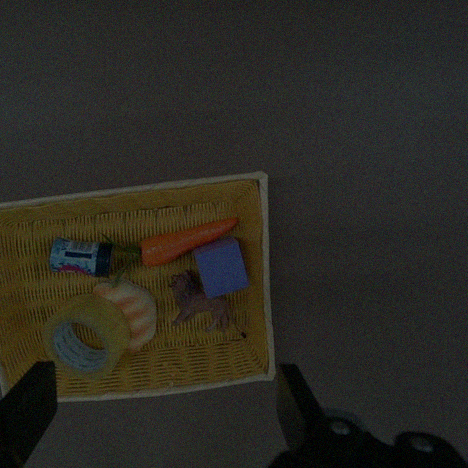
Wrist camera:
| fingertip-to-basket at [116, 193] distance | 333 millimetres |
